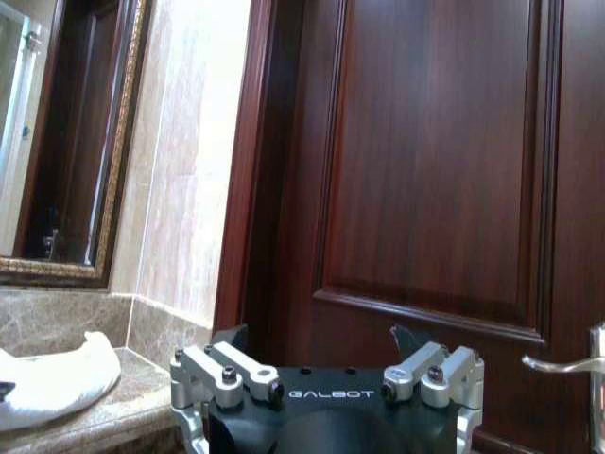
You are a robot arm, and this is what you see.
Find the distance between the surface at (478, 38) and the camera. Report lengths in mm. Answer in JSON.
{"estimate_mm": 580}
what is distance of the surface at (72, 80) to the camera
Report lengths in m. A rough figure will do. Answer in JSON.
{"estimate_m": 1.44}
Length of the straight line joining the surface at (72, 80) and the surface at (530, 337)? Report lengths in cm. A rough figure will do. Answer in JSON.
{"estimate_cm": 186}
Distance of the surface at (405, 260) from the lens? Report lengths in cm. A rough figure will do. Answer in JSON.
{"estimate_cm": 60}
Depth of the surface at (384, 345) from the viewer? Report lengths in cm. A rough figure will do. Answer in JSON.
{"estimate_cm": 59}
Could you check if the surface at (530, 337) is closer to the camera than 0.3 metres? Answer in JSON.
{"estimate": false}
